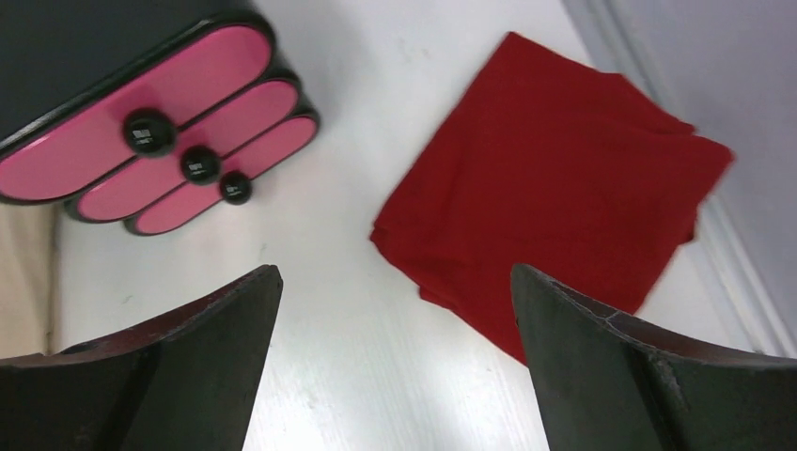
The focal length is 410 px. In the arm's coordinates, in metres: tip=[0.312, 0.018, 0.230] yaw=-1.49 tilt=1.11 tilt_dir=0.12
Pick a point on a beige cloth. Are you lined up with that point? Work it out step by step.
Beige cloth: pixel (25, 221)
Spot straight below the gripper: (412, 299)
Offset right in the picture: about -0.358 m
Offset up in the picture: about 0.071 m
Picture right, in the arm's axes = (cos(yaw), sin(yaw)) = (cos(-1.49), sin(-1.49)) = (0.081, -0.997)
Picture up, in the arm's axes = (-sin(yaw), cos(yaw)) = (0.997, 0.081)
Move = offset right * picture right + offset up * picture up = -0.358 * (0.081, -0.997) + 0.071 * (0.997, 0.081) = (0.042, 0.363) m
New position = tip + move = (0.312, 0.018) + (0.042, 0.363) = (0.354, 0.381) m
Length of the move = sqrt(0.042^2 + 0.363^2) = 0.365 m
Lined up (within 0.02 m)? 0.365 >= 0.02, so no
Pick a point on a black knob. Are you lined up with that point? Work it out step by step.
Black knob: pixel (148, 129)
Spot straight below the gripper: (412, 299)
Offset right in the picture: about -0.149 m
Offset up in the picture: about 0.091 m
Picture right, in the arm's axes = (cos(yaw), sin(yaw)) = (cos(-1.49), sin(-1.49)) = (0.081, -0.997)
Picture up, in the arm's axes = (-sin(yaw), cos(yaw)) = (0.997, 0.081)
Move = offset right * picture right + offset up * picture up = -0.149 * (0.081, -0.997) + 0.091 * (0.997, 0.081) = (0.079, 0.156) m
New position = tip + move = (0.312, 0.018) + (0.079, 0.156) = (0.391, 0.174) m
Length of the move = sqrt(0.079^2 + 0.156^2) = 0.175 m
Lined up (within 0.02 m)? 0.175 >= 0.02, so no
